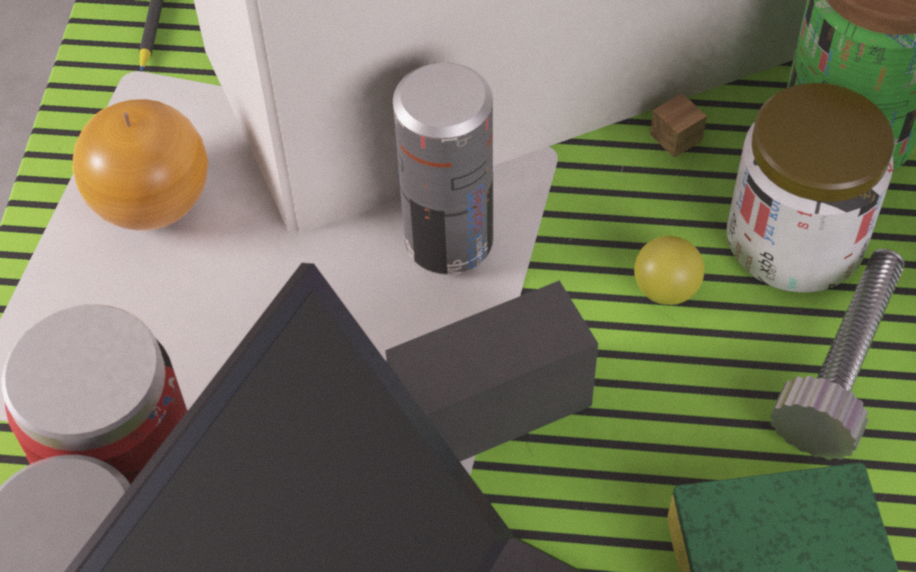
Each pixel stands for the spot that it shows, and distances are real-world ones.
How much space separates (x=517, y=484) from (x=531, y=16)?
26.0 cm

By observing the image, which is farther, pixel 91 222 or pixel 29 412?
pixel 91 222

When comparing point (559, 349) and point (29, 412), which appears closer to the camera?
point (29, 412)

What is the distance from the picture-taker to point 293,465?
0.68 m

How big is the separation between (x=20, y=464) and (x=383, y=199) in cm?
26.4

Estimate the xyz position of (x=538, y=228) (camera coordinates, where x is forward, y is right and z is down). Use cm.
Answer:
(92.6, 4.9, -3.5)

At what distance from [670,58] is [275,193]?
256 mm

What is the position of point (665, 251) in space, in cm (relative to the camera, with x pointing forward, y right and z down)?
(86.7, 11.8, -2.0)

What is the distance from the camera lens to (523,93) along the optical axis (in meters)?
0.91

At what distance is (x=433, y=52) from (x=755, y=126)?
182mm

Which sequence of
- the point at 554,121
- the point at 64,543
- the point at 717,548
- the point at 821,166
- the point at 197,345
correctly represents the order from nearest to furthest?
the point at 64,543 < the point at 717,548 < the point at 821,166 < the point at 197,345 < the point at 554,121

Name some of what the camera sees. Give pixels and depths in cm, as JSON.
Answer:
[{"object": "jar", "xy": [810, 186], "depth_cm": 81.6}, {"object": "block", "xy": [502, 370], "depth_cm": 79.3}]

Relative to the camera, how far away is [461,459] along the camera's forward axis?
83.6 centimetres

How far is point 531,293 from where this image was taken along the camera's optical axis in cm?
82.0

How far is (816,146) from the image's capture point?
0.83 metres

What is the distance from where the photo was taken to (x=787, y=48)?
98.5 centimetres

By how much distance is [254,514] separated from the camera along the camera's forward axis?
0.67 meters

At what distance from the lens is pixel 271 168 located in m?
0.90
